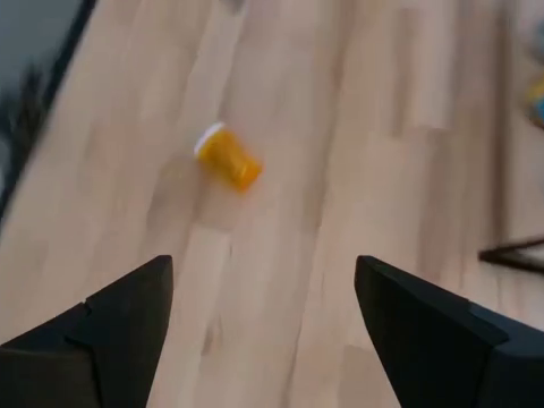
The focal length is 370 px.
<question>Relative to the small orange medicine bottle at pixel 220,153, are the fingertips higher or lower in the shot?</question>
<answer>lower</answer>
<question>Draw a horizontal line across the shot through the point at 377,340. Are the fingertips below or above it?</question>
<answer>above</answer>
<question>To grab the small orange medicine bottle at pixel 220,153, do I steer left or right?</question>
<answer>left</answer>
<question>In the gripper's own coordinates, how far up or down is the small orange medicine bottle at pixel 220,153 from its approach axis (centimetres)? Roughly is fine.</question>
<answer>down by 3 cm</answer>
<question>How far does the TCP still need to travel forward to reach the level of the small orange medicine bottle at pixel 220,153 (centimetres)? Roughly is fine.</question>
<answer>~30 cm</answer>
